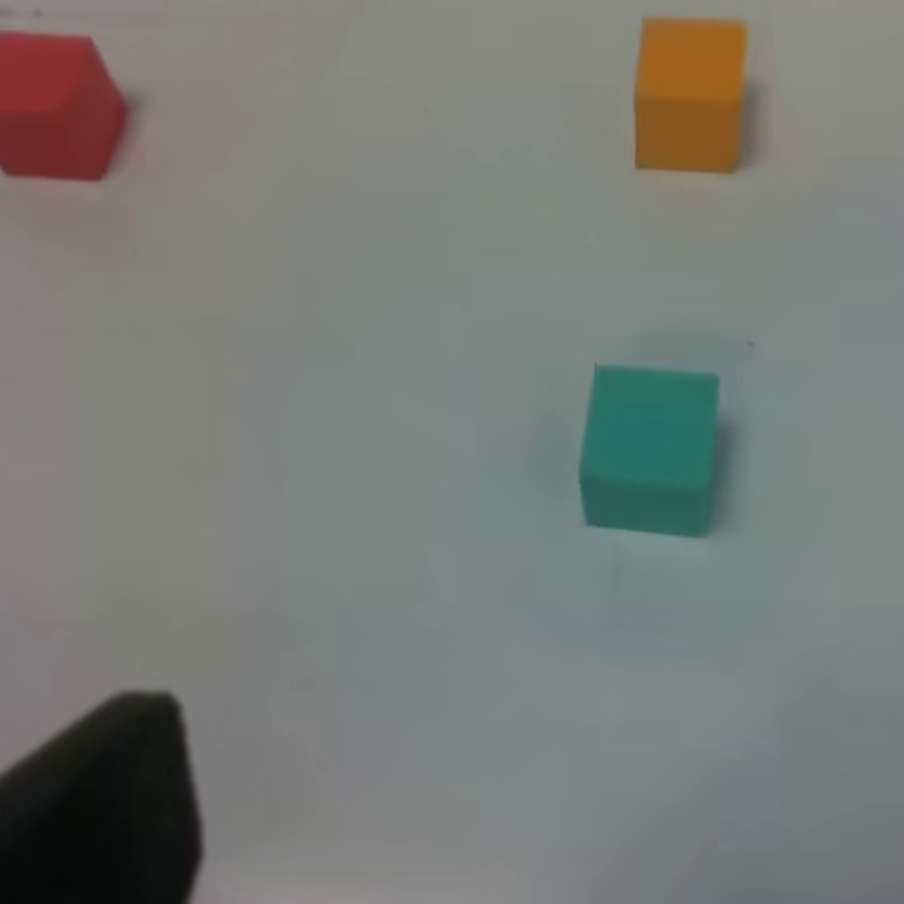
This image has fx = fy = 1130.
Operator: how much further forward from the jaw tips to the red block near (59, 104)
Robot: About 13.6 inches.
Operator: how far left-right is the orange block near (692, 57) relative to the hand
Robot: 1.3 inches to the right.
Operator: Left/right offset of the teal cube with respect to the end effector?
Robot: 0.6 inches to the right.
Operator: vertical offset, wrist-cam image, gripper line to the orange block near (692, 57)
Robot: 2.0 inches up.
Operator: Which way should you move, and how far in each direction, so you point directly at the red block near (59, 104)?
Robot: 8.0 inches to the left, 1.3 inches up.
Operator: Robot, how far forward along the gripper's pointing direction is the teal cube from your fingertips?
Robot: About 9.0 inches.
